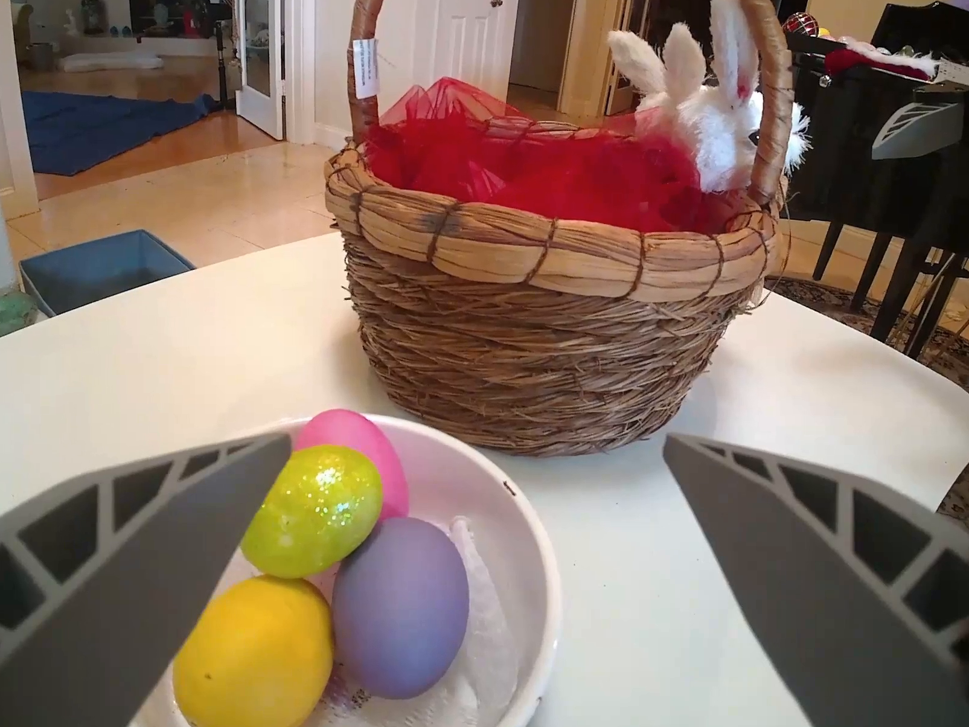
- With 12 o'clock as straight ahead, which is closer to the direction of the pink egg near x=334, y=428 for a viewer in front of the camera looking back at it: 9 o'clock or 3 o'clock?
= 3 o'clock
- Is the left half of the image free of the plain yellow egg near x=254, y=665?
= no
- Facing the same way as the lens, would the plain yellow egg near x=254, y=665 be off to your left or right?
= left
